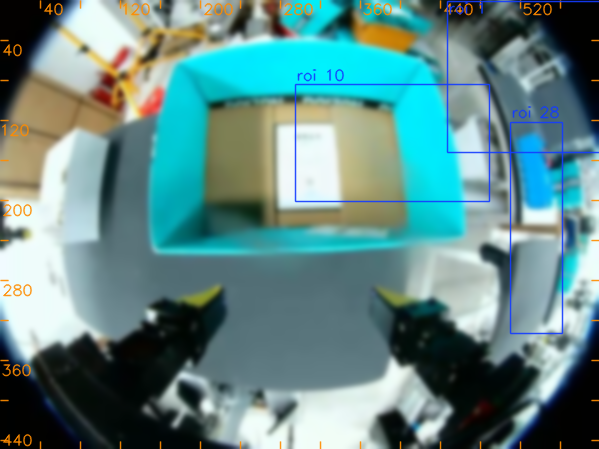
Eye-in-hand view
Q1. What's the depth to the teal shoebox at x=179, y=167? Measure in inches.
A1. Around 9.9 in

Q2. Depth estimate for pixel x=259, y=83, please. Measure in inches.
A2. Around 11.0 in

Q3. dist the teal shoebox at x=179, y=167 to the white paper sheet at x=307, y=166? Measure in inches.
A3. Around 8.6 in

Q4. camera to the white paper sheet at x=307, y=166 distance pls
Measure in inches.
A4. Around 13.7 in

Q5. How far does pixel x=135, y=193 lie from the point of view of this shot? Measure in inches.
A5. Around 13.6 in

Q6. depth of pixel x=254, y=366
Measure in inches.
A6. Around 13.8 in

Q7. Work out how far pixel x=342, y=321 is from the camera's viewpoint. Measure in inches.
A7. Around 13.9 in

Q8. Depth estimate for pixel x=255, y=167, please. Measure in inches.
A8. Around 13.6 in

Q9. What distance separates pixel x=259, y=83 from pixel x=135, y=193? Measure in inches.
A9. Around 14.4 in

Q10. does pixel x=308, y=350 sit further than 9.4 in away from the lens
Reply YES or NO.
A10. YES

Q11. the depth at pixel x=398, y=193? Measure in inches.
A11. Around 13.6 in

